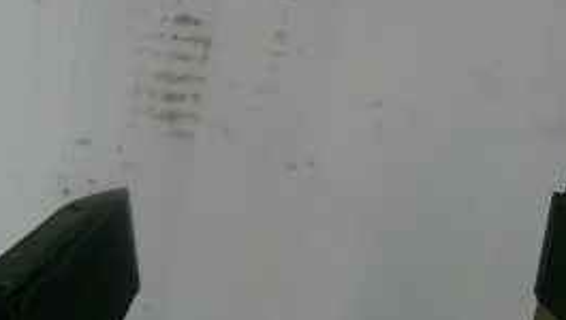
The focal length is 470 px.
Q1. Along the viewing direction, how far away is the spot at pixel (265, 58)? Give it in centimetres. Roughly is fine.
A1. Approximately 27 centimetres.

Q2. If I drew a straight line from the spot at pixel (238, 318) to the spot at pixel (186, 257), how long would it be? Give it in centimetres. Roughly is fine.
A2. It's about 5 centimetres.

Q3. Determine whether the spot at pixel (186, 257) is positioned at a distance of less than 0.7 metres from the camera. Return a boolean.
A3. True

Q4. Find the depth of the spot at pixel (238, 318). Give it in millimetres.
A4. The spot at pixel (238, 318) sits about 281 millimetres away.

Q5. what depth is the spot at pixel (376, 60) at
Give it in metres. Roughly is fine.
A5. That's 0.27 metres.

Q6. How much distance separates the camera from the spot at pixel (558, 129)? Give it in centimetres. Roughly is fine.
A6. That's 27 centimetres.

